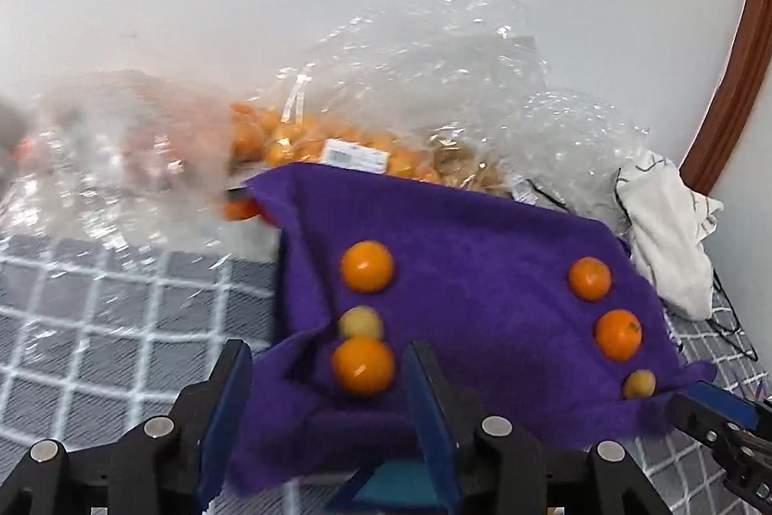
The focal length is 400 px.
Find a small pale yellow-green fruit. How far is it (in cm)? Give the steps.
Pixel: (361, 322)
Endpoints: (339, 321), (382, 323)
Size in pixels = √((382 − 339)² + (323 − 321)²) = 43 px
Actual size ≈ 2.5 cm
Distance from the camera = focal length × actual size / size in pixels = 400 × 2.5 / 43 = 23.3 cm
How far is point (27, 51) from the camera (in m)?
0.33
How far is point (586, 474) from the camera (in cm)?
6.0
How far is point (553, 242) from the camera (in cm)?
34.4
